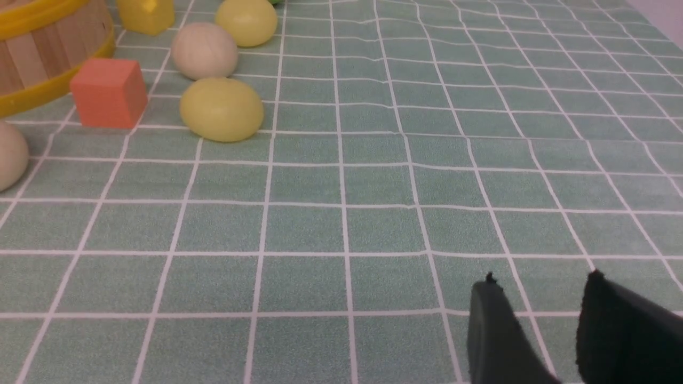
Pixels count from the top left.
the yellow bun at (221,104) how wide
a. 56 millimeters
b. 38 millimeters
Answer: a. 56 millimeters
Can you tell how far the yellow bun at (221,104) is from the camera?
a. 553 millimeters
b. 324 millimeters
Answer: b. 324 millimeters
